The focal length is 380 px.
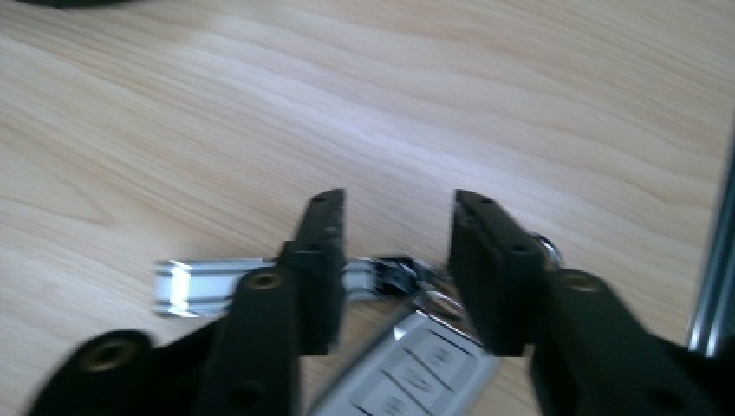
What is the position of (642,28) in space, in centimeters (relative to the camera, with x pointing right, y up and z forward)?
(13.2, 8.6, 17.9)

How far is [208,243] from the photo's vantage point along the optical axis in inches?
5.55

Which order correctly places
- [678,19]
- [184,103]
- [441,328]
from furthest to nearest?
[678,19] > [184,103] > [441,328]

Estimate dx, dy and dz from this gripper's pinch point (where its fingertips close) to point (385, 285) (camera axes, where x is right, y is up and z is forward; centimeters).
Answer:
(-0.2, -2.1, 2.4)

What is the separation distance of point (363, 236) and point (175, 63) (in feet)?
0.340

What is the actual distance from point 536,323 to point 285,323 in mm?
47

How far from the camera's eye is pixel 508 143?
0.161 meters

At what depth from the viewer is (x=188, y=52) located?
154 mm

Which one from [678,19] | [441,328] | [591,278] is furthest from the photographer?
[678,19]

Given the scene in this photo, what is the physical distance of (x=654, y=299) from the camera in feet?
0.509

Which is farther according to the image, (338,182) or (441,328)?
(338,182)

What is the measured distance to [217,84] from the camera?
6.01 inches

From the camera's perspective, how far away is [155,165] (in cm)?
14.4

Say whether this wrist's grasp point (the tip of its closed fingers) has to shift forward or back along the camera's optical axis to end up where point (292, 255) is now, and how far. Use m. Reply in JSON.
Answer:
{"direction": "back", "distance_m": 0.037}

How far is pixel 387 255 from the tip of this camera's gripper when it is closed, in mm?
30

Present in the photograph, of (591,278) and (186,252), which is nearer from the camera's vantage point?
(591,278)

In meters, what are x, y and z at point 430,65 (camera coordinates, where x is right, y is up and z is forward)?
(0.028, 0.062, 0.164)

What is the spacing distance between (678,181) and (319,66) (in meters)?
0.166

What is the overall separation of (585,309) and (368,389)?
0.264 ft

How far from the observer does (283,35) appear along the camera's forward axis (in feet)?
0.523

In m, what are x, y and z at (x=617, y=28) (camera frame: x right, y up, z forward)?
(0.120, 0.085, 0.178)

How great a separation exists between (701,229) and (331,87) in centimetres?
17.1

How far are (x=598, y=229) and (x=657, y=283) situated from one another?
0.108ft

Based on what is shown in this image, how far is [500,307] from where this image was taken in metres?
0.075

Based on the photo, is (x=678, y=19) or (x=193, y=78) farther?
(x=678, y=19)

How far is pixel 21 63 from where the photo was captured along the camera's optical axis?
0.479 ft

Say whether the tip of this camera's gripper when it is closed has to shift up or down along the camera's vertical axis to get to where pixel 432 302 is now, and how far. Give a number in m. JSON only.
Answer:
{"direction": "down", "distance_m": 0.027}
